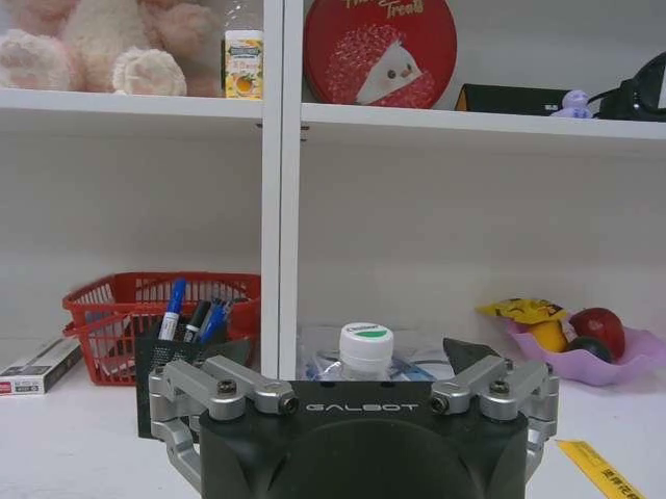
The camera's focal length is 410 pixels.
| distance between the surface at (x=245, y=235) and the surface at (x=492, y=163) | 424 mm |
| distance camera to the surface at (x=30, y=369) | 510 mm |
| nearer the camera, the surface at (x=319, y=332) or the surface at (x=262, y=103) | The surface at (x=262, y=103) |
| the surface at (x=492, y=163) distance from lens | 673 mm |
| z offset the surface at (x=245, y=235) from the surface at (x=589, y=417) | 174 mm |
| d(the surface at (x=478, y=193), the surface at (x=319, y=332)) | 349 mm |
| the surface at (x=478, y=193) camera distance | 680 mm |
